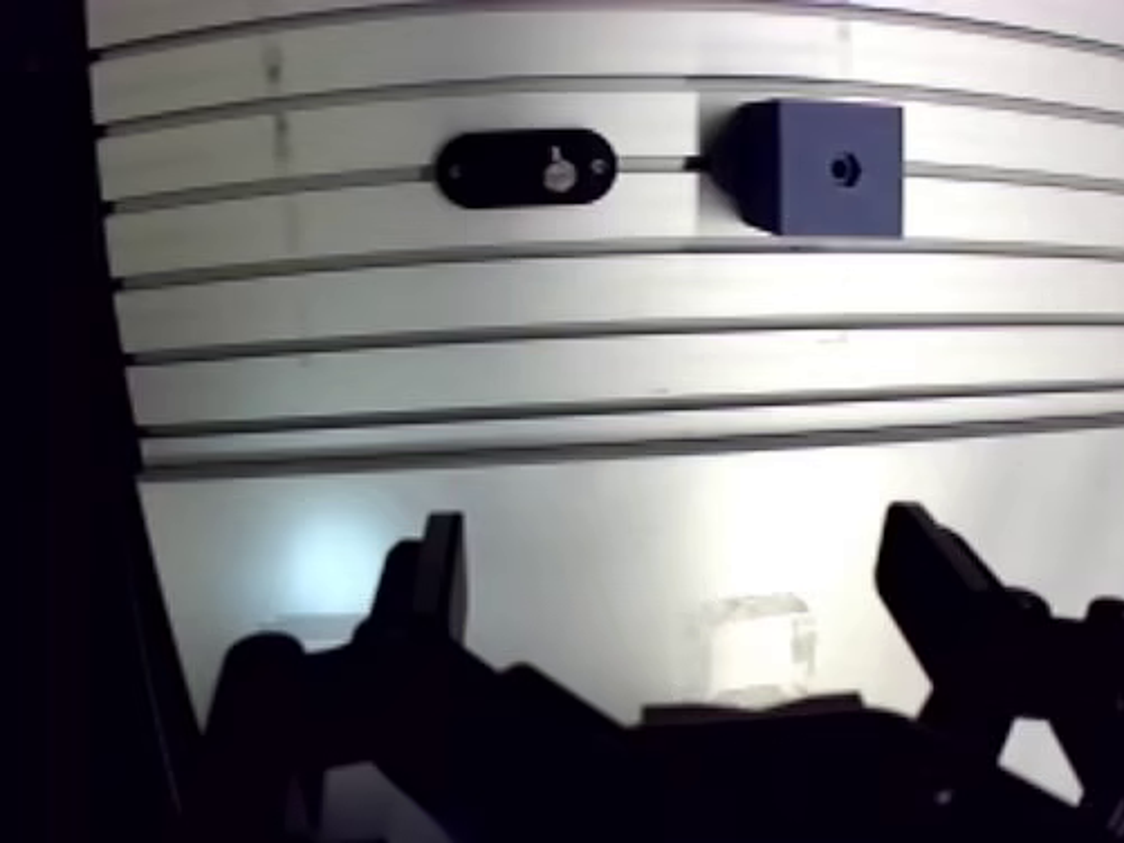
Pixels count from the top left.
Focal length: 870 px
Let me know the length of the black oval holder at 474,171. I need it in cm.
about 10.7 centimetres
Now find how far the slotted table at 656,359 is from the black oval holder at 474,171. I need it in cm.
about 16.0 centimetres
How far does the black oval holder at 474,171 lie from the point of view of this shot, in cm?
about 47.8 centimetres
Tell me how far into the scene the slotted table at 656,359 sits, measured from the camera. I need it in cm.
about 52.9 centimetres
